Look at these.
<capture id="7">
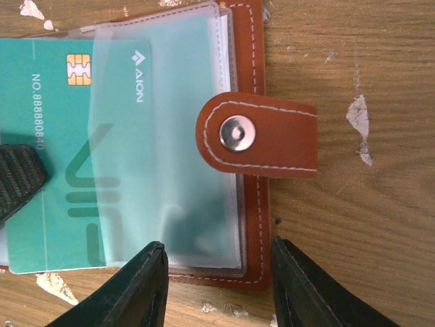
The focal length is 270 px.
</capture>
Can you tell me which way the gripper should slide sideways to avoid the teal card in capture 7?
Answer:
Right.
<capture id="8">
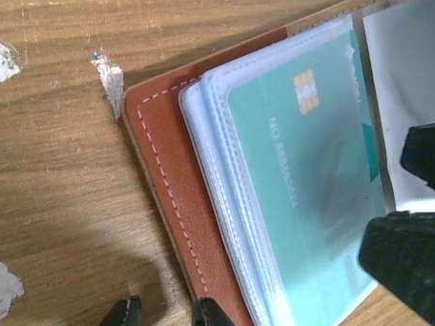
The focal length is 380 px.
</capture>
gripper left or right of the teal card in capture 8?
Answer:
Left.
